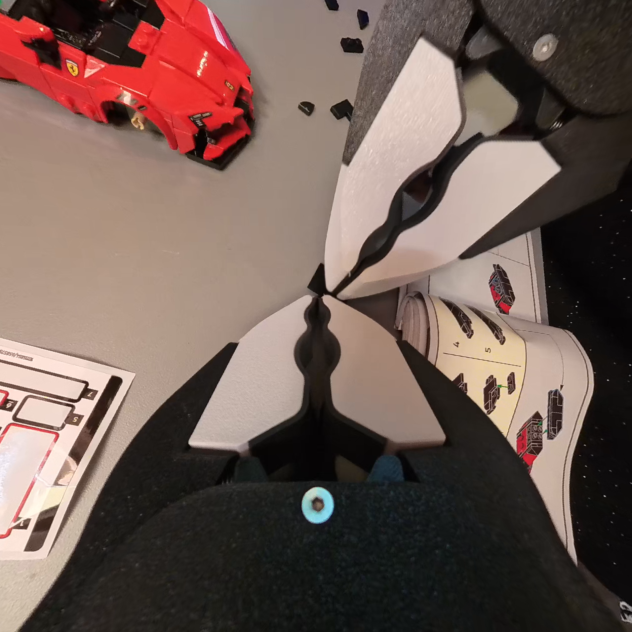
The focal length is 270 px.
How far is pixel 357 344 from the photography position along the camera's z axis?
0.094 metres

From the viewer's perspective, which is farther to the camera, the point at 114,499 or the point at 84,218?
the point at 84,218

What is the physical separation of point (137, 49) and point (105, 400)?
0.148 metres

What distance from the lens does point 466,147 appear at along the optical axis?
0.309 ft

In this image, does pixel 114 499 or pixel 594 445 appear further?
pixel 594 445

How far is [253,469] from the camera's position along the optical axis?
2.31 inches

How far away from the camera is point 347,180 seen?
104mm

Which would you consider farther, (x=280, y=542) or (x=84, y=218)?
(x=84, y=218)

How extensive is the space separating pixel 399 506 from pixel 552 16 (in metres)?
0.128

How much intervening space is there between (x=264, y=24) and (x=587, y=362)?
0.296 m

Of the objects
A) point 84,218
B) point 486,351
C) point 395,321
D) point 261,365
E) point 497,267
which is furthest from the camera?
point 497,267

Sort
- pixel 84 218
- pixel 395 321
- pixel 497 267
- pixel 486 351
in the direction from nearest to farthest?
pixel 84 218, pixel 486 351, pixel 395 321, pixel 497 267

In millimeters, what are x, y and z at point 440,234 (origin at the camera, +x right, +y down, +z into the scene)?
(49, -32, 106)

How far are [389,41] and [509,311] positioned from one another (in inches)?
7.07

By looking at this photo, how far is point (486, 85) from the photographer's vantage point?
10.3cm

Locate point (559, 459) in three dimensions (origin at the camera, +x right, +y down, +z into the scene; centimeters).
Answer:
(15.0, 8.9, 16.5)

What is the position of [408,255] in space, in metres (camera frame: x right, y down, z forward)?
(0.039, -0.025, 0.112)

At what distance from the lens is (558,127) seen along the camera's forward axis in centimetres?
8.7

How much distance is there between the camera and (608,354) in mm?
192

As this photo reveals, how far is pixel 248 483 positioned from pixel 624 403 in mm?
251

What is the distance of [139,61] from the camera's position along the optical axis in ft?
0.381

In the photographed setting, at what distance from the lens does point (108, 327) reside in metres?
0.114

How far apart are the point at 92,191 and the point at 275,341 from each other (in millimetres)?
110
